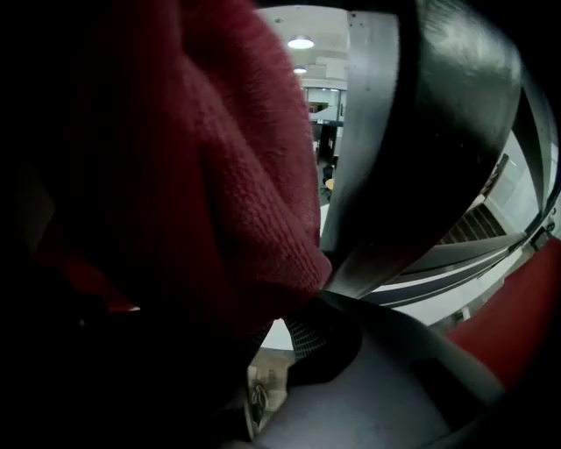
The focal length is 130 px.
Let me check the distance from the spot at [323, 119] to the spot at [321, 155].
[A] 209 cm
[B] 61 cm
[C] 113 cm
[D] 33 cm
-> A
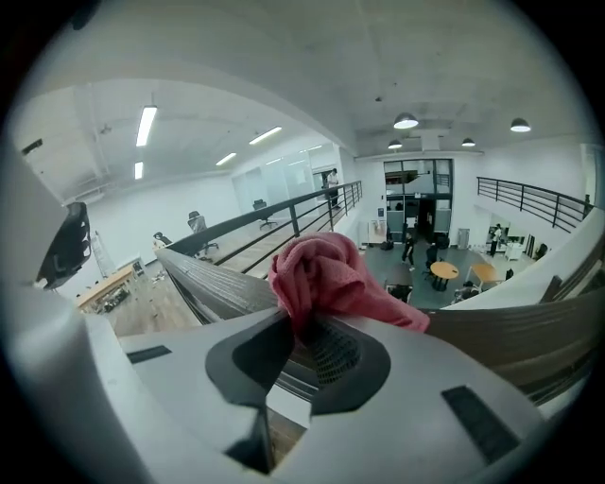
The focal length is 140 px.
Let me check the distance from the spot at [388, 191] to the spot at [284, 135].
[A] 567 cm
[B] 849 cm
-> A
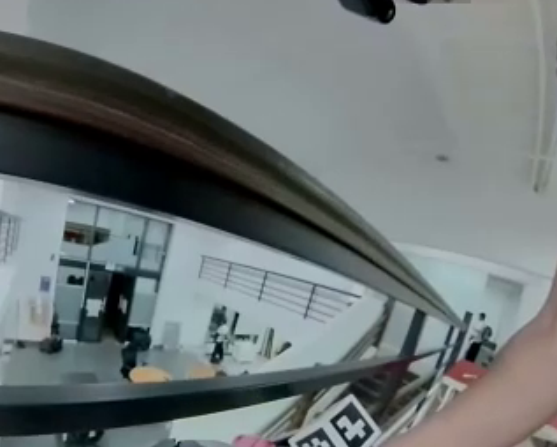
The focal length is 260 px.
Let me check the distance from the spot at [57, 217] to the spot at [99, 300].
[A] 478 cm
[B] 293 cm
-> B
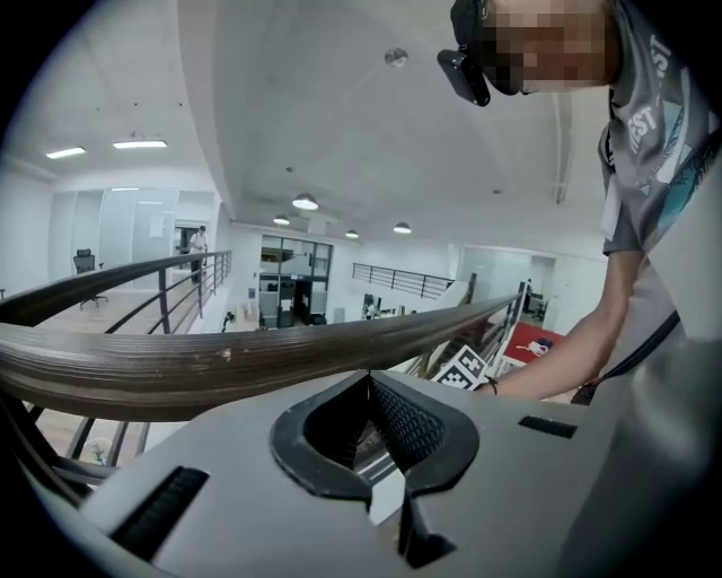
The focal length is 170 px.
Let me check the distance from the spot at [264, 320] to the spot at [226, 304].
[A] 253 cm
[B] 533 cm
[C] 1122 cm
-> B
